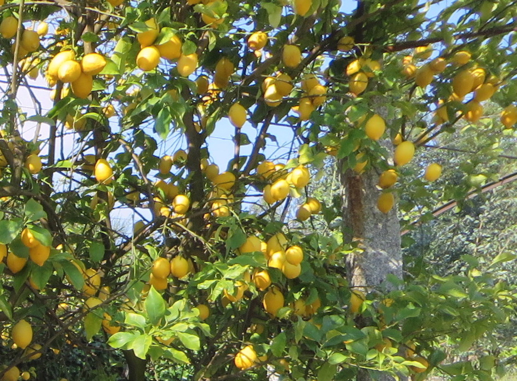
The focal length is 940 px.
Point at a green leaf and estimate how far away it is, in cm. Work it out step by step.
Position in the image: (154, 306)
Edges: (152, 286), (156, 325)
Apparent size = √((156 - 152)² + (325 - 286)²) = 39 px
Real size ≈ 9.5 cm
Distance = focal length × real size / apparent size = 940 × 9.5 / 39 = 229.0 cm
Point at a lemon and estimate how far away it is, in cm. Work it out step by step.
Position in the image: (273, 301)
Edges: (271, 315), (275, 286)
Apparent size = √((275 - 271)² + (315 - 286)²) = 29 px
Real size ≈ 9.3 cm
Distance = focal length × real size / apparent size = 940 × 9.3 / 29 = 301.4 cm
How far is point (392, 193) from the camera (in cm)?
322.3
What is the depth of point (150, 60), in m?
2.498
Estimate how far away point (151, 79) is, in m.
2.614
